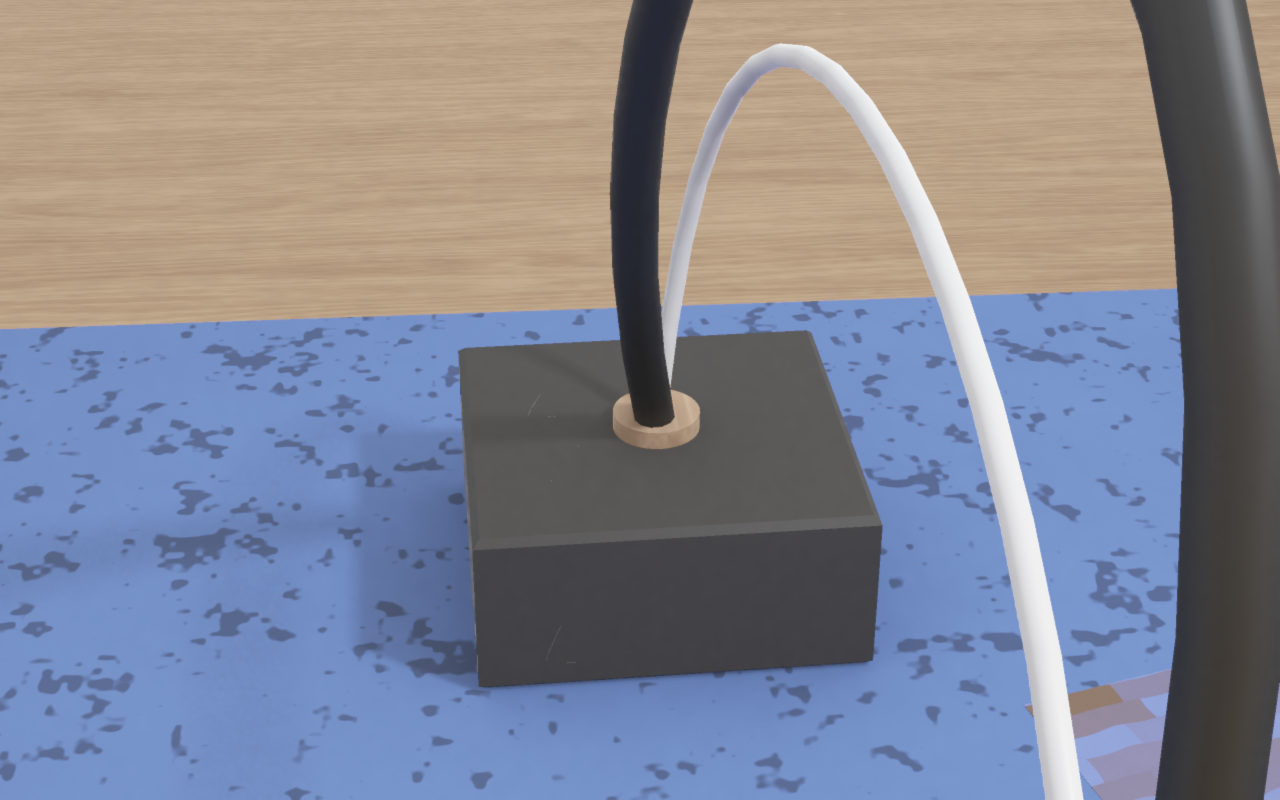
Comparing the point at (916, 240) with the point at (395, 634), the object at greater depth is the point at (395, 634).
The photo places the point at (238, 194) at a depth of 292.8 cm.
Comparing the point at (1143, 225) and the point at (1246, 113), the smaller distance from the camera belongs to the point at (1246, 113).
